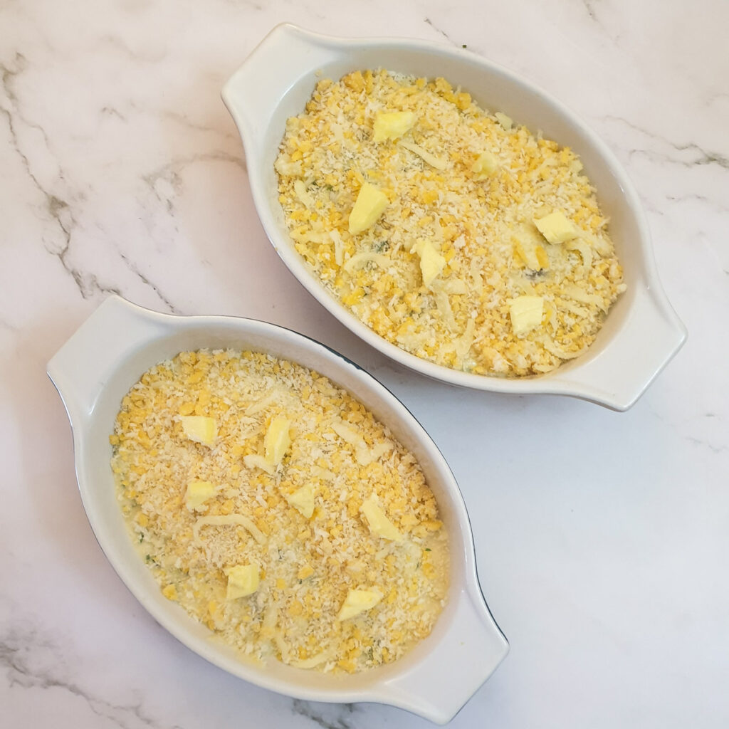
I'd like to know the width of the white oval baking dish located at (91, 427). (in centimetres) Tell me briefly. Maybe 14.2cm.
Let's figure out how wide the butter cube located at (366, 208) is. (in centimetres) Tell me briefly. 1.3cm
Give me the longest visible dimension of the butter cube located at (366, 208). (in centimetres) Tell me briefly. around 2.4cm
